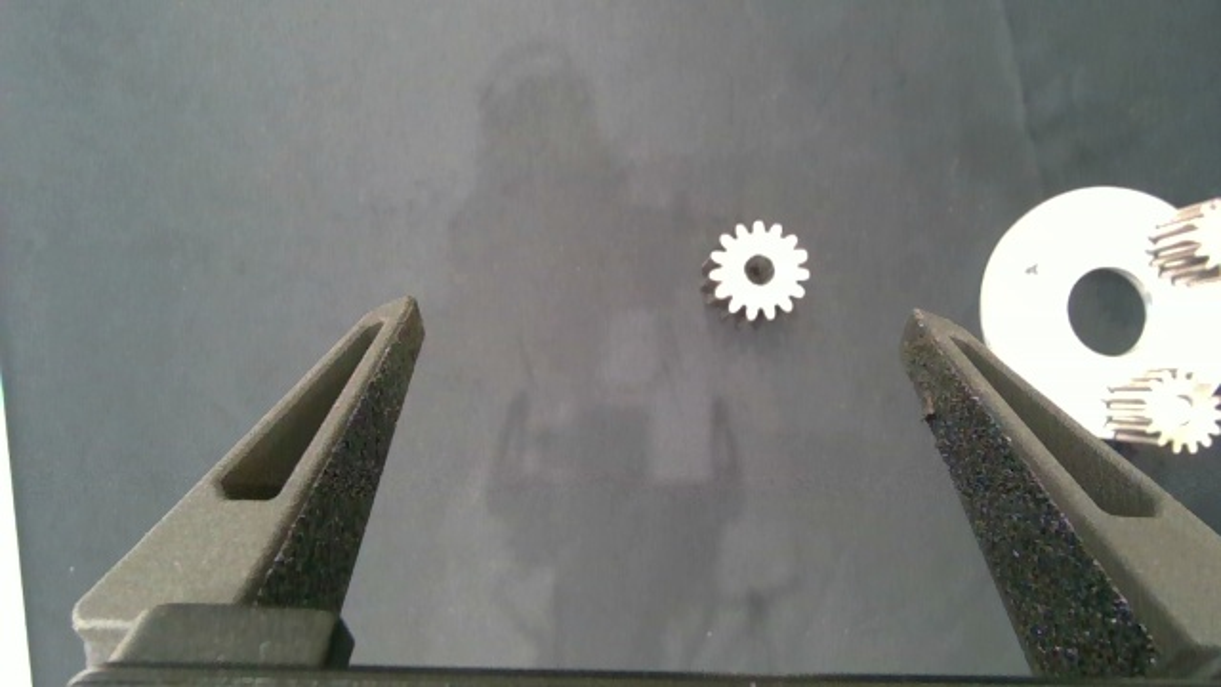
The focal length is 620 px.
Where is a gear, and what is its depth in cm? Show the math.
Location: (756, 273)
Endpoints: (753, 319), (760, 222)
Size in the image = √((760 - 753)² + (319 - 222)²) = 97 px
Physical size ≈ 4.9 cm
Depth = focal length · physical size / size in the image = 620 · 4.9 / 97 = 31.3 cm
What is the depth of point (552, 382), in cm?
33.5
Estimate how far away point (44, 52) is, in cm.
34.2
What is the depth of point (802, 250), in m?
0.312
